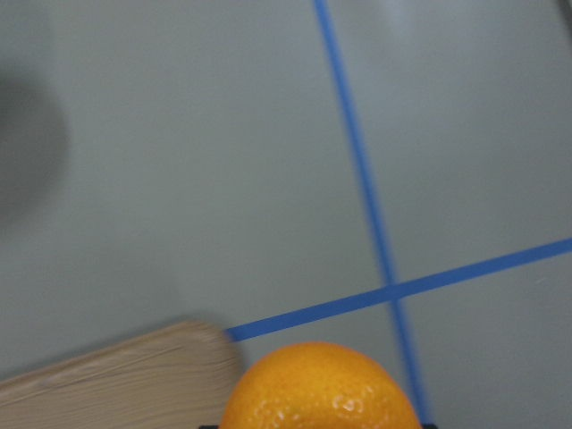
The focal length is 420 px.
| closer one (the spot at (388,112), the spot at (171,333)) | the spot at (171,333) |
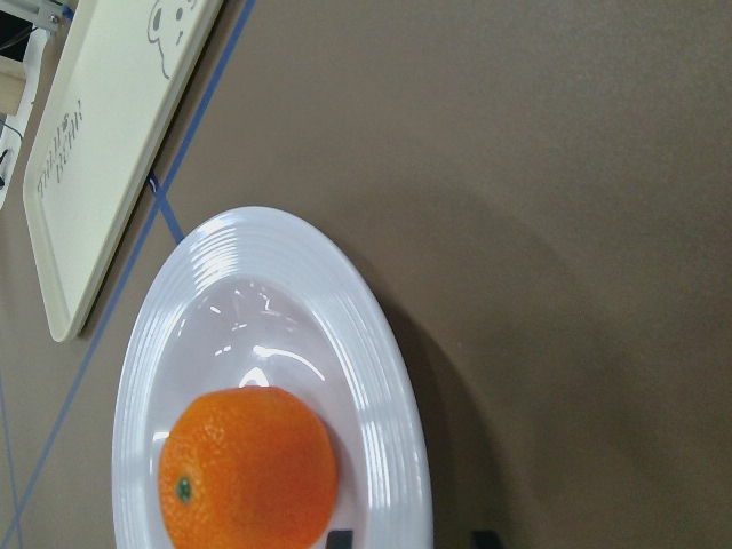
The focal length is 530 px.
| closer one (the spot at (132,85), the spot at (399,455)) | the spot at (399,455) |
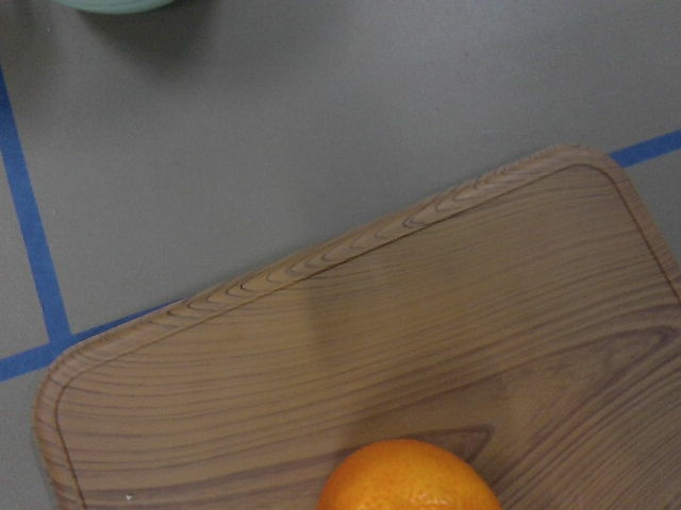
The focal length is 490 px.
| closer one (the spot at (421,480), the spot at (582,491)) | the spot at (421,480) |
